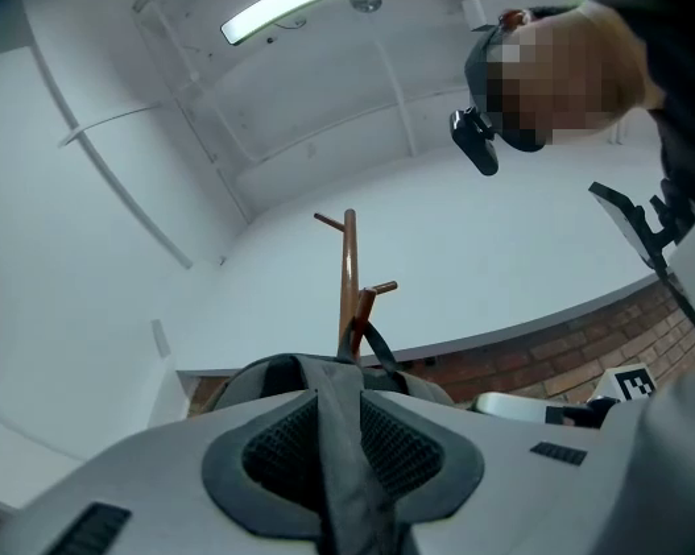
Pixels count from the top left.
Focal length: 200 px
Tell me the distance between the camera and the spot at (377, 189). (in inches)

Approximately 51.2 inches.

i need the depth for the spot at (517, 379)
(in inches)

Approximately 17.3 inches.

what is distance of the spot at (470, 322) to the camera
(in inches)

Approximately 19.5 inches.

